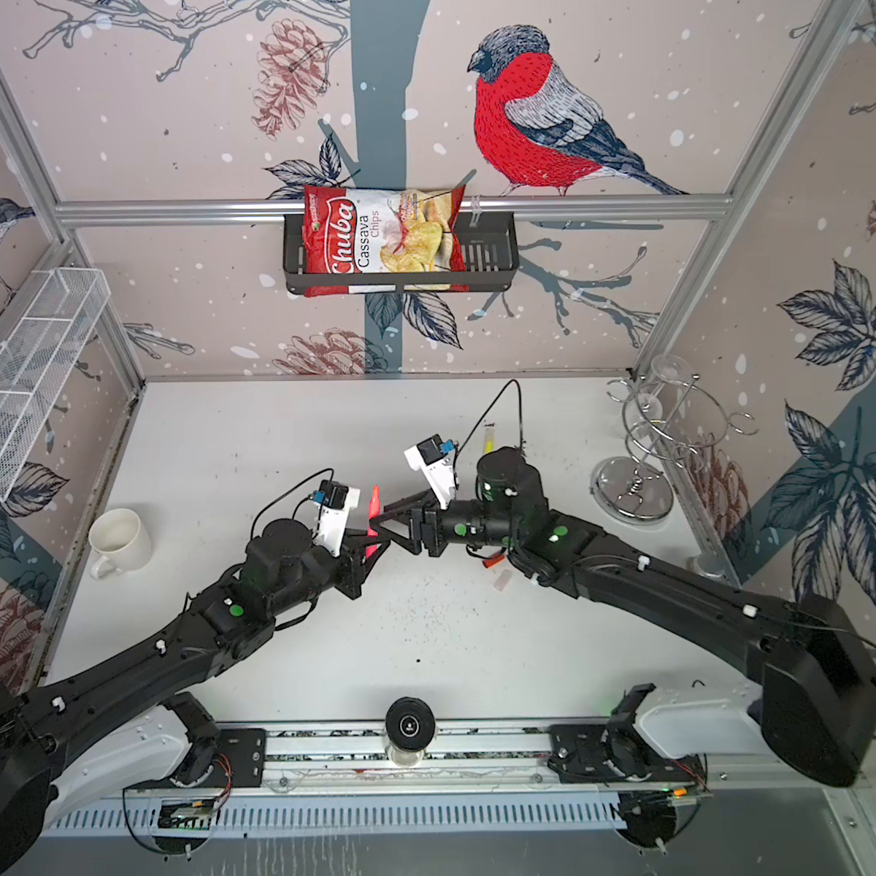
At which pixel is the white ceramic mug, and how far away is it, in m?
(121, 540), 0.886 m
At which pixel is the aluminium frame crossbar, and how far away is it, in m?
(66, 210), 0.937 m
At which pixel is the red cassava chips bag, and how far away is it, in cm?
(347, 229), 89.1 cm
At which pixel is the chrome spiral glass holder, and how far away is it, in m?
(676, 421), 1.141 m
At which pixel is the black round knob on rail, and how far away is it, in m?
(409, 723), 0.672 m
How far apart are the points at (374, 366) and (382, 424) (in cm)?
14.5
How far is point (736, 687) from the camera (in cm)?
53.1
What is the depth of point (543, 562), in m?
0.59
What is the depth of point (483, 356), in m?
1.25
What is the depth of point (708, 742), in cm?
54.9
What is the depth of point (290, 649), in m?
0.85
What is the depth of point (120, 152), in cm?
89.6
